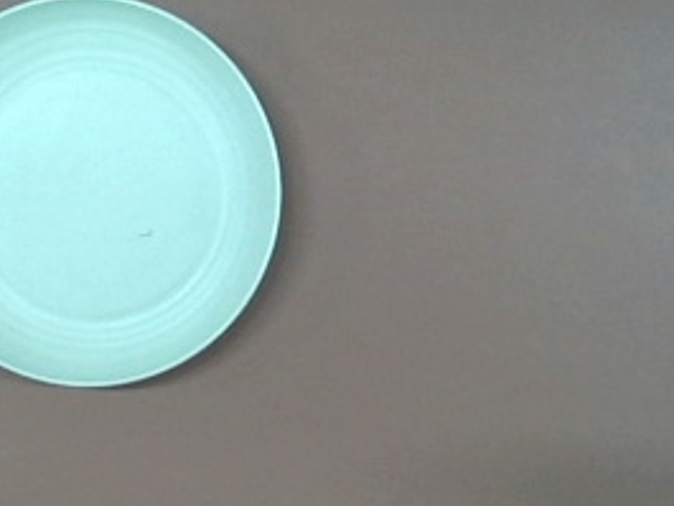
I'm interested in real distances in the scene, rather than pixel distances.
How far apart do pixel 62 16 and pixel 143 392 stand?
0.23m

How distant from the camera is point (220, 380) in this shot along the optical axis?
23.64 inches

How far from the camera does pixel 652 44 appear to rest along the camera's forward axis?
615 millimetres

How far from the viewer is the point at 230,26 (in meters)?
0.59

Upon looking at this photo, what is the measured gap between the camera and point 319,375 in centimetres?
60.6

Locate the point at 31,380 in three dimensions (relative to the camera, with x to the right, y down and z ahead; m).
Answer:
(-0.189, 0.079, 0.590)

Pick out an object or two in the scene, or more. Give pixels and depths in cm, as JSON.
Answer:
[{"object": "green plate", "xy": [90, 191], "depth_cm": 58.0}]

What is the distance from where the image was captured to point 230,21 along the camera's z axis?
590 millimetres

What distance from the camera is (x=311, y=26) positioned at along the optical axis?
59.5 centimetres

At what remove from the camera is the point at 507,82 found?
60.8 centimetres

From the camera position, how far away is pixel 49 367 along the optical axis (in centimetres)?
57.6

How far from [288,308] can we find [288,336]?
0.02m

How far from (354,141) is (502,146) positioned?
8.8cm

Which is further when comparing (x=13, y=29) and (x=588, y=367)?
(x=588, y=367)

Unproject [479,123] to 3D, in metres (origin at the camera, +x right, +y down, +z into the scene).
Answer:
(0.083, -0.077, 0.608)

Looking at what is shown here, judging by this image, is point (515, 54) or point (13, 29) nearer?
point (13, 29)

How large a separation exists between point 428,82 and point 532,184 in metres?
0.09
